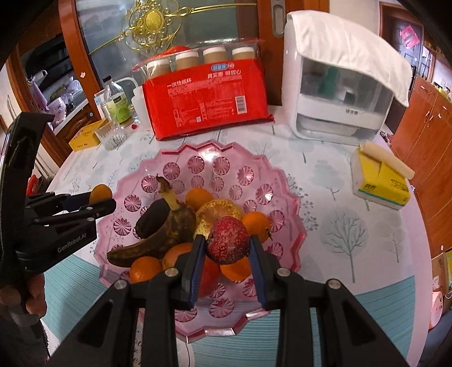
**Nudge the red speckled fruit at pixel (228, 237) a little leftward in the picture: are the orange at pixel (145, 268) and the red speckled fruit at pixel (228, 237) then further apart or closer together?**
closer together

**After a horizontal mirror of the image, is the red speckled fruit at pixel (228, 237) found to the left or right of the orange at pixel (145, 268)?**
left

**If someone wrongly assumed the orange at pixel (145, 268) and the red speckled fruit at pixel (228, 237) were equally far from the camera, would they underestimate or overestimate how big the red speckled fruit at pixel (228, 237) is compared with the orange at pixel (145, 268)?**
overestimate

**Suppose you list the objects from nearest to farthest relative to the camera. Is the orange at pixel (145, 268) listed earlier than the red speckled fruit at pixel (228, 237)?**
no

